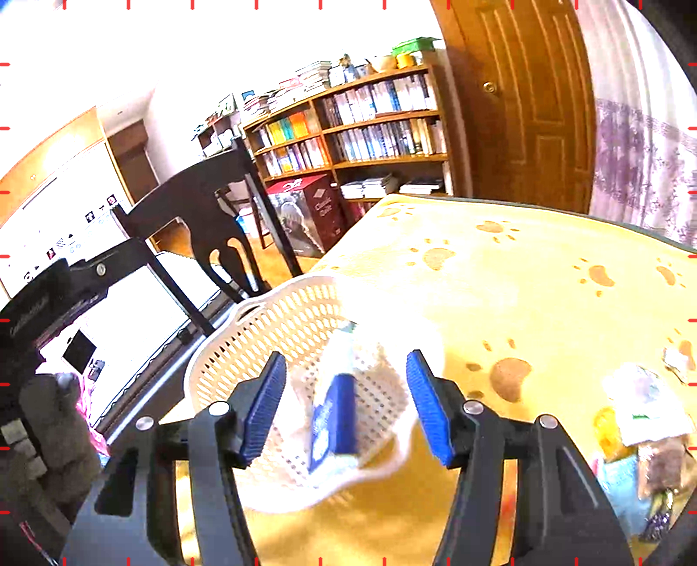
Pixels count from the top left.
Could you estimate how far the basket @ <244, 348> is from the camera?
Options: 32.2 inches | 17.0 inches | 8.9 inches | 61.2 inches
8.9 inches
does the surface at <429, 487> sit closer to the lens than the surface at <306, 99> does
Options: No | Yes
Yes
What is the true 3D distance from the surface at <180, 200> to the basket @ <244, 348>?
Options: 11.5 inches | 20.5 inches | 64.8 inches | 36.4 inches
20.5 inches
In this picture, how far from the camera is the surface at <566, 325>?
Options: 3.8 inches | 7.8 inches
7.8 inches
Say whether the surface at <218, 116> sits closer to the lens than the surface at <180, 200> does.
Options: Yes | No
No
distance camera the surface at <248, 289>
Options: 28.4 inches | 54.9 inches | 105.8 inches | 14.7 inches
28.4 inches
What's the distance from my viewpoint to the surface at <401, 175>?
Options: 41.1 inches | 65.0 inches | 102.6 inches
65.0 inches
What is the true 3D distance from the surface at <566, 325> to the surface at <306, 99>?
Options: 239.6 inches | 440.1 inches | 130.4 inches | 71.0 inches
71.0 inches
